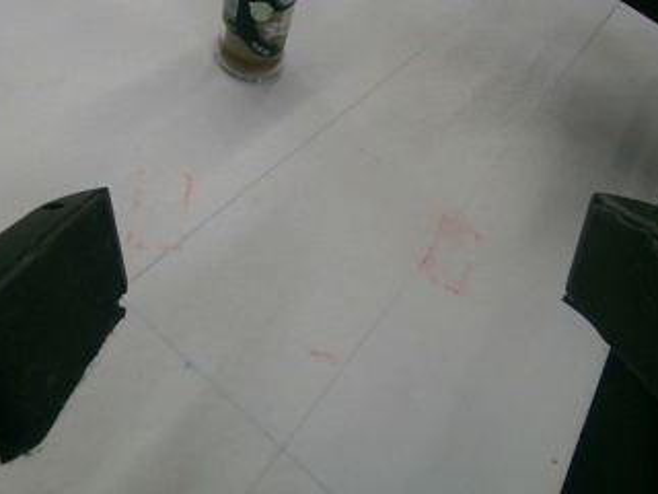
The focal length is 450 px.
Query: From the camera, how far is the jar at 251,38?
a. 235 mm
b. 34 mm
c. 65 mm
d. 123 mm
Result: a. 235 mm
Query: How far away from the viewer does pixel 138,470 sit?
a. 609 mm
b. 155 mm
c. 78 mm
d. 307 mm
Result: b. 155 mm
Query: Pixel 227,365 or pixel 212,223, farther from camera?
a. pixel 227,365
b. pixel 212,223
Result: b. pixel 212,223
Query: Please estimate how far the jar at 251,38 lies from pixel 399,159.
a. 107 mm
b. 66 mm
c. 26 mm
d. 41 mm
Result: a. 107 mm
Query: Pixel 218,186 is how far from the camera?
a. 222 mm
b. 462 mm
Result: a. 222 mm
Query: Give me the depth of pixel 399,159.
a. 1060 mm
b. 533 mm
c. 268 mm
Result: c. 268 mm
